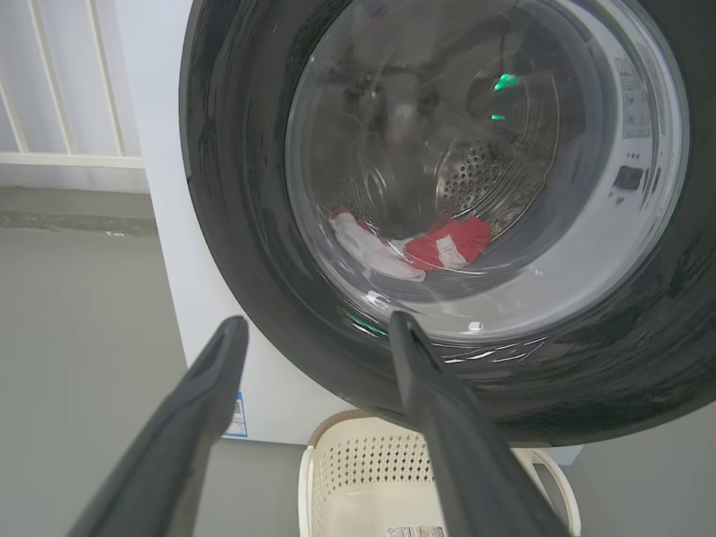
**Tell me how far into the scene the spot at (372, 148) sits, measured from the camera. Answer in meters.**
0.40 meters

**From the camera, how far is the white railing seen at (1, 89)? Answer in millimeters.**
877 millimeters

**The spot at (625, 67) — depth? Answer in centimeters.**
31 centimeters

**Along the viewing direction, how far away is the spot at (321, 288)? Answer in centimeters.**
39 centimeters

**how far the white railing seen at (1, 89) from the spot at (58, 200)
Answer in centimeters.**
35 centimeters

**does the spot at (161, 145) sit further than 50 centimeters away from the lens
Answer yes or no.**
no

